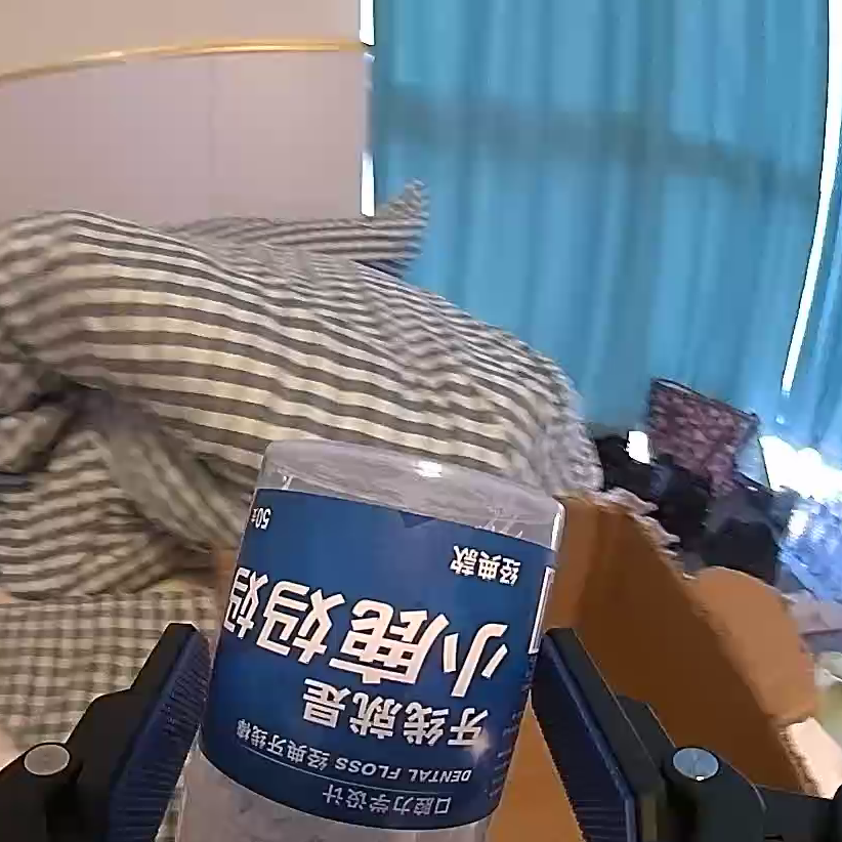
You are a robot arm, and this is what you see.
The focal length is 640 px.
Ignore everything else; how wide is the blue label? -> 52 millimetres
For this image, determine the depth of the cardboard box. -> 288 millimetres
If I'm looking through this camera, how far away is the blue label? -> 90 millimetres
